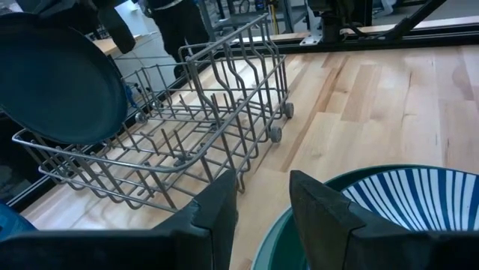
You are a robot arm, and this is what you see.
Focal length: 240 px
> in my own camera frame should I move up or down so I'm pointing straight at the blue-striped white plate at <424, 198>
Down
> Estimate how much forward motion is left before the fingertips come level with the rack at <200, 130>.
35.2 centimetres
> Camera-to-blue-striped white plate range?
22.3 centimetres
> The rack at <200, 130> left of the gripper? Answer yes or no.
Yes
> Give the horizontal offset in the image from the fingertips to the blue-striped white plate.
Right by 16.0 centimetres
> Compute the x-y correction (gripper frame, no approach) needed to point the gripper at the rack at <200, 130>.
Left by 9.2 centimetres, down by 9.4 centimetres
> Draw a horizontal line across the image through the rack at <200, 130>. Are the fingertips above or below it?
Below
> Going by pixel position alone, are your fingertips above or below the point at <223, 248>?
Above
